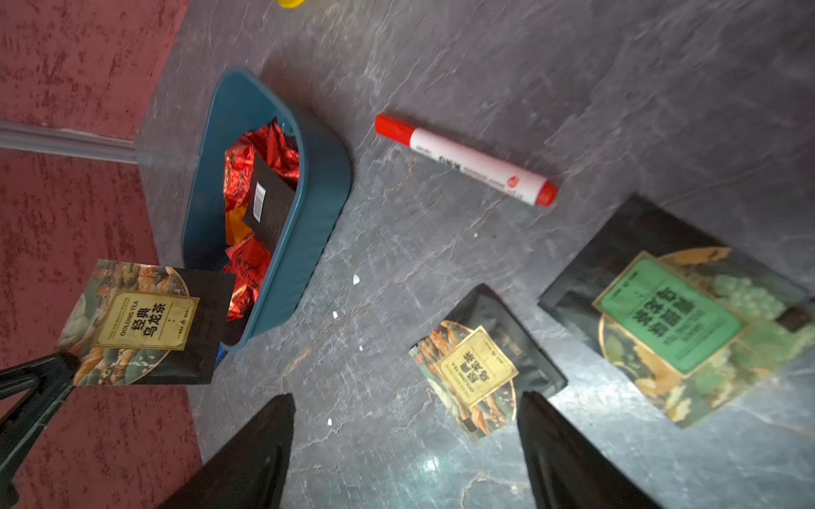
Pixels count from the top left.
the green-labelled tea bag at pixel (674, 312) approach depth from the jaw tips ... 0.057 m
the tan-labelled tea bag at pixel (145, 322) approach depth from the jaw tips ... 0.092 m
the tan-labelled tea bag at pixel (145, 322) side relative to gripper (left/right) ... left
the green-labelled tea bag at pixel (674, 312) horizontal side vs hand ... right
